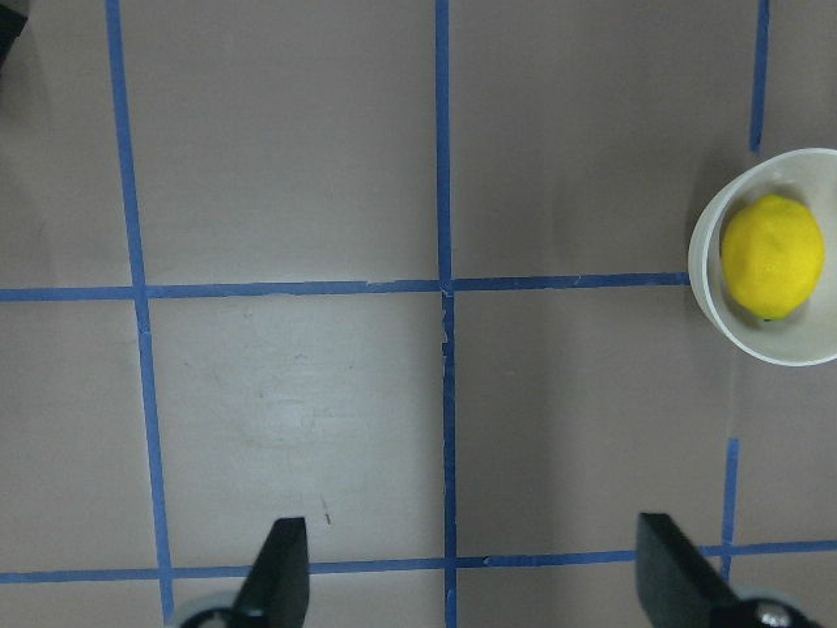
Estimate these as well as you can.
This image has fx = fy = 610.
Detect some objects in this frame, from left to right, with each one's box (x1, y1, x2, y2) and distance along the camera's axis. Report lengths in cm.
- white bowl: [688, 149, 837, 366]; 46.3 cm
- yellow round object: [721, 195, 825, 319]; 42.8 cm

